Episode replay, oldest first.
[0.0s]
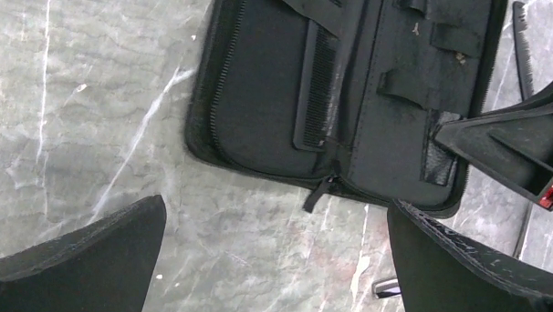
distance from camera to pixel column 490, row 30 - 29 centimetres
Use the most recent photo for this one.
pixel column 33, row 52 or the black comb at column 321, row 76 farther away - the black comb at column 321, row 76
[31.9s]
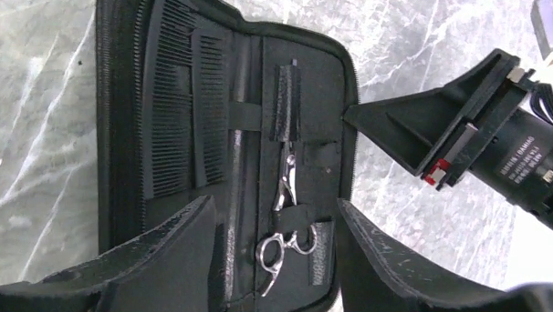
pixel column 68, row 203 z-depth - 20 centimetres
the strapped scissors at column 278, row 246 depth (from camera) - 29 centimetres
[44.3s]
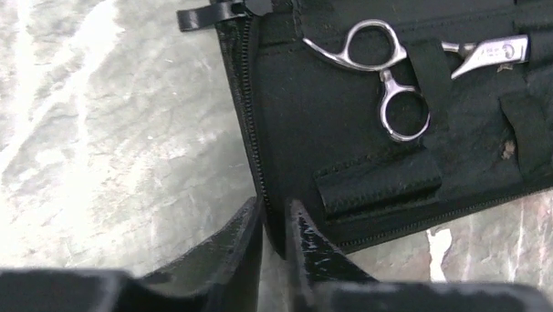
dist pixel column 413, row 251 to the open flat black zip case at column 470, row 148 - 6 centimetres
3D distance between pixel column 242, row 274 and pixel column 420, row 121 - 12 centimetres
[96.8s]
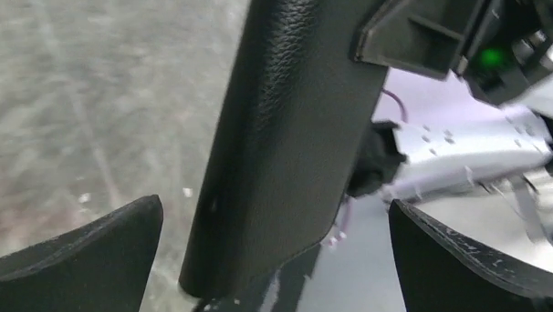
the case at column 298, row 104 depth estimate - 15 centimetres
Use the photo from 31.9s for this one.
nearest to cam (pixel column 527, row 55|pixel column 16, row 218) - pixel column 16, row 218
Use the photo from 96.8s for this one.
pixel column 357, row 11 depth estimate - 16 centimetres
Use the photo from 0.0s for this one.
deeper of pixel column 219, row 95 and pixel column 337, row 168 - pixel column 337, row 168
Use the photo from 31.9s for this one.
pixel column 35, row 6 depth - 18 centimetres
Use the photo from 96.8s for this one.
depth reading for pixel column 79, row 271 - 9 centimetres
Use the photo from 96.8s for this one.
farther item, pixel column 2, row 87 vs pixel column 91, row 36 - pixel column 91, row 36
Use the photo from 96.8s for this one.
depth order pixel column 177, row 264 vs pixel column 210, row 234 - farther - pixel column 177, row 264
